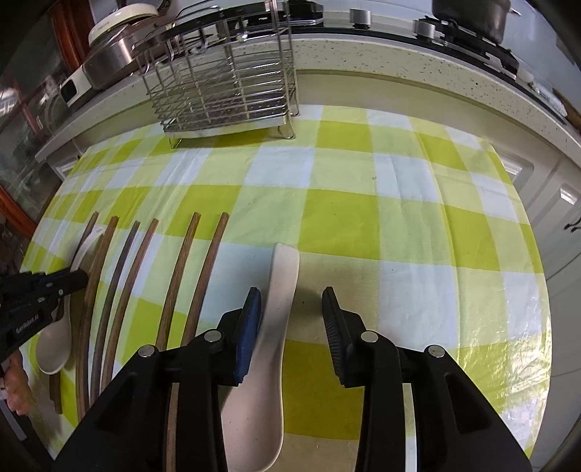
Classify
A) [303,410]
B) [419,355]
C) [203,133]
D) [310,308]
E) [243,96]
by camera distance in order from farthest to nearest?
[203,133] → [243,96] → [310,308] → [303,410] → [419,355]

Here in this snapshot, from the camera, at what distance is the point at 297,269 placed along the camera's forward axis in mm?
144

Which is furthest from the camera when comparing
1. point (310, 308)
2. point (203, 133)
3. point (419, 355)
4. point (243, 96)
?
point (203, 133)

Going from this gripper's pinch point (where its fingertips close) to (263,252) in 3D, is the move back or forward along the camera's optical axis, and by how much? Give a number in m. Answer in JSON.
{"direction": "forward", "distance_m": 0.024}

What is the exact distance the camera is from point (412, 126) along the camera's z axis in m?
0.222

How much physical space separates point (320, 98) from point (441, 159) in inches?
6.59

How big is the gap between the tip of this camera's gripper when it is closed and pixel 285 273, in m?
0.020

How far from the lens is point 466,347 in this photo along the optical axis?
3.99 inches

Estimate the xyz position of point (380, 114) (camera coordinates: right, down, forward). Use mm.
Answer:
(113, -162, 239)

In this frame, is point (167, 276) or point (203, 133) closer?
point (167, 276)

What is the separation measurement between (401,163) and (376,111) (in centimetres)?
10.9

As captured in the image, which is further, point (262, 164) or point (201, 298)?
point (262, 164)

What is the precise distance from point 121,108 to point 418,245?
47.0 cm

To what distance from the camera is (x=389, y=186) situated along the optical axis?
17.4 centimetres

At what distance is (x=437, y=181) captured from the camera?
17.4 centimetres

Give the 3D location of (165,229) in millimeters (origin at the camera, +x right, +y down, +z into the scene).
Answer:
(-112, -9, 175)

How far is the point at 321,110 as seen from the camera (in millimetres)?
250

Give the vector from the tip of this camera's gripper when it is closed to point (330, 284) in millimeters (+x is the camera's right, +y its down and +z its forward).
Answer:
(23, -9, 8)

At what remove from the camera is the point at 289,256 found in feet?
0.481

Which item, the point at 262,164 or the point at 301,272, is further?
the point at 262,164

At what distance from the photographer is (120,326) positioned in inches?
5.10

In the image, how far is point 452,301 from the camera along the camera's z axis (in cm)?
11.9

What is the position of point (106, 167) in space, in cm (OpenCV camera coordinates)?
(-31.1, -12.3, 26.5)

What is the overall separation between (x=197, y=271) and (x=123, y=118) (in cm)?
39.2

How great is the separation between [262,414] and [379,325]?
0.084 meters

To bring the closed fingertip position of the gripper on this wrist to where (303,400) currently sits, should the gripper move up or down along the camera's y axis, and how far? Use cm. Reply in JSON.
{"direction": "down", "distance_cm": 5.3}

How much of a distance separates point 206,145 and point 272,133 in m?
0.080
